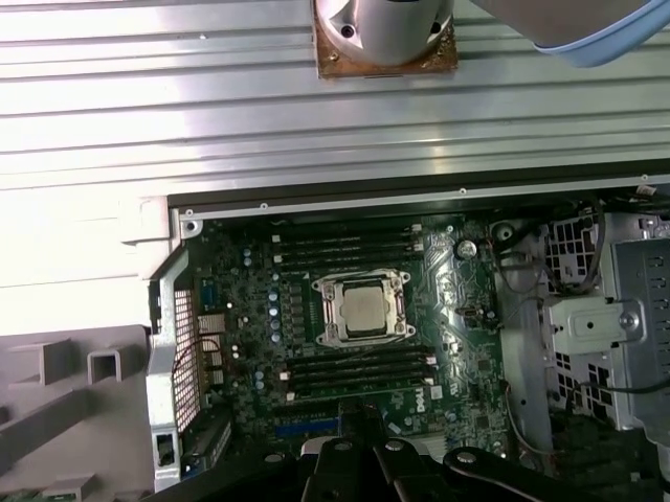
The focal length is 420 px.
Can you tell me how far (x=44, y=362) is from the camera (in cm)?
38.1

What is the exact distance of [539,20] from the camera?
29.8 cm

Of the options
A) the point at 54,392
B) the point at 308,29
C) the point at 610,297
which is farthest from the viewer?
the point at 308,29

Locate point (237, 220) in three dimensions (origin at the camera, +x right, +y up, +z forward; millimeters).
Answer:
(-69, 25, 293)

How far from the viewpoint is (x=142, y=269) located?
0.275 meters

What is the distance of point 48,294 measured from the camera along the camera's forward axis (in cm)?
42.5

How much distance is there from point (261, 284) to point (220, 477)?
0.329 m

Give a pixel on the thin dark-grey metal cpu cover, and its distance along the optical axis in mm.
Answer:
[402, 312], 422 mm

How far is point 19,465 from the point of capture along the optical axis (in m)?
0.407

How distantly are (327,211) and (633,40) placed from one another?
9.31 inches

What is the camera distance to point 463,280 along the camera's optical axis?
434 mm

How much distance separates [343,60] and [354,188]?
23.7cm

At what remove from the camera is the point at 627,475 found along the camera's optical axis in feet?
1.188

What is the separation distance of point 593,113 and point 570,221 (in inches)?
6.40

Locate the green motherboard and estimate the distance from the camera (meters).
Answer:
(439, 314), 0.430 meters

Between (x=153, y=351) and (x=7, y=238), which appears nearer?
(x=153, y=351)

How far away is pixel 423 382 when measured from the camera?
41.9 centimetres

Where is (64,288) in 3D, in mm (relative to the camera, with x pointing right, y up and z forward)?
(-282, -33, 426)

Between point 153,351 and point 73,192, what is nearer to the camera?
point 153,351
